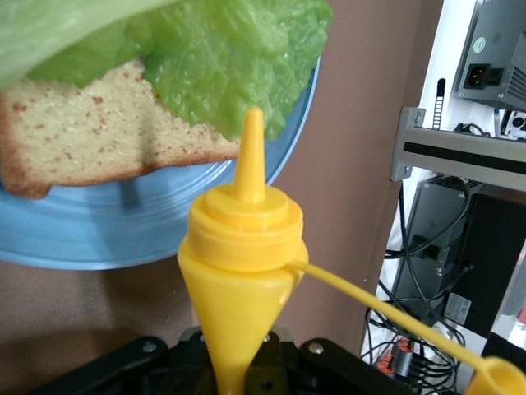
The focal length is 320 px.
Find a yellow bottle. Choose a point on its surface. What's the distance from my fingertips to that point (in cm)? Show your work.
Where the fingertips would meet: pixel (244, 314), depth ~ 16.4 cm
Yellow bottle: pixel (242, 240), depth ~ 9.1 cm
Ahead = object depth - fingertip depth = 9.1 - 16.4 = -7.3 cm
Right of the fingertips ~ 0.4 cm
Down from the fingertips ~ -4.8 cm
Total distance = sqrt(ahead**2 + right**2 + down**2) = sqrt((-7.3)**2 + 0.4**2 + (-4.8)**2) = 8.7 cm
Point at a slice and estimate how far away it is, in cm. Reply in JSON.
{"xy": [66, 135], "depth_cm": 11.1}
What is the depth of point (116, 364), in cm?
10.1
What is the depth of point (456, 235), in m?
0.444
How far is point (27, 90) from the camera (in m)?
0.099
